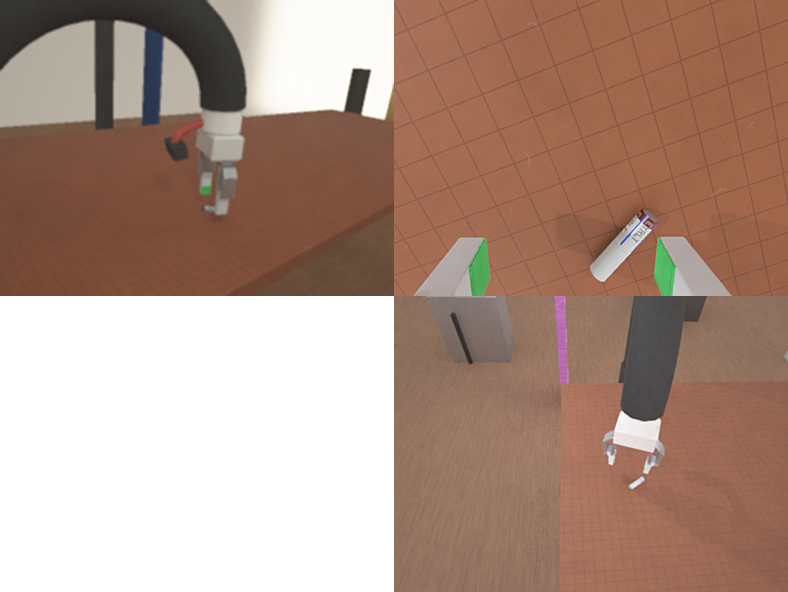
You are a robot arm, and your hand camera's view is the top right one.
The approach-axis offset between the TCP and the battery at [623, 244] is 1.1 inches.
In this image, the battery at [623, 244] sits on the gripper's right.
